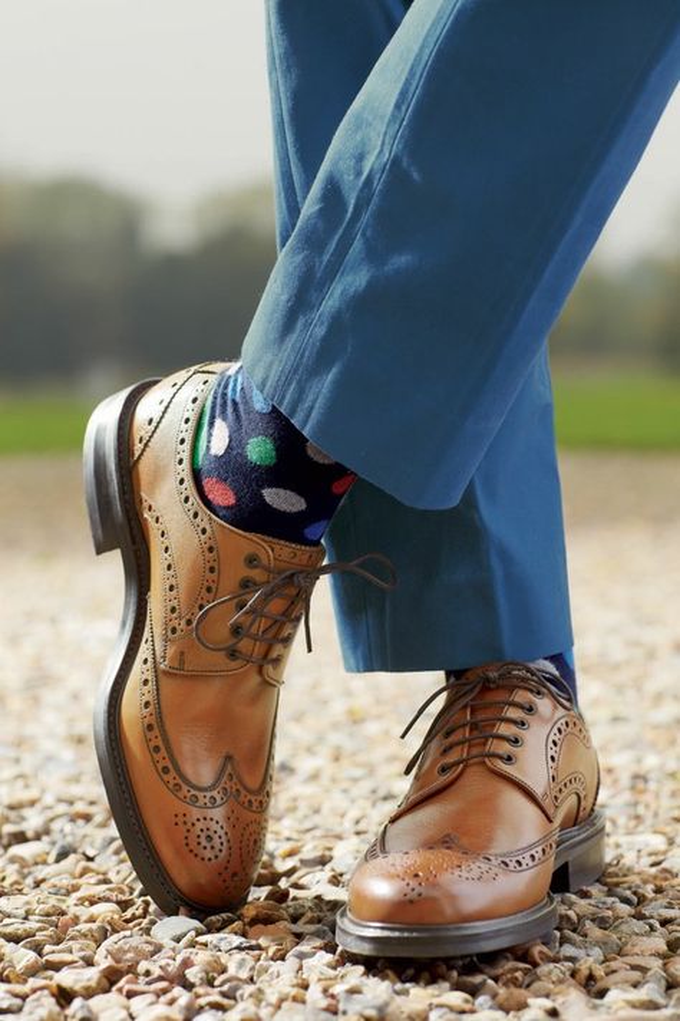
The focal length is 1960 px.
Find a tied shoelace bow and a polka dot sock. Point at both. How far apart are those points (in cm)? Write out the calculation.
Tied shoelace bow: at (280, 590), depth ~ 97.7 cm
Polka dot sock: at (263, 465), depth ~ 95.9 cm
Difference in the image plane ~ 6.2 cm
Depth difference = 97.7 - 95.9 = 1.8 cm
Straight-line distance = sqrt(difference in the image plane**2 + depth difference**2) = sqrt(6.2**2 + 1.8**2) = 6.5 cm
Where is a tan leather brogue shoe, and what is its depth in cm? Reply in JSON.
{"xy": [188, 652], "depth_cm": 98.3}
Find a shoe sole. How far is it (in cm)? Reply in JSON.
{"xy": [126, 646], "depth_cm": 100.5}
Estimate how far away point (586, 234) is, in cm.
88.4
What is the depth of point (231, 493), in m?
0.979
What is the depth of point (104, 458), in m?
1.031
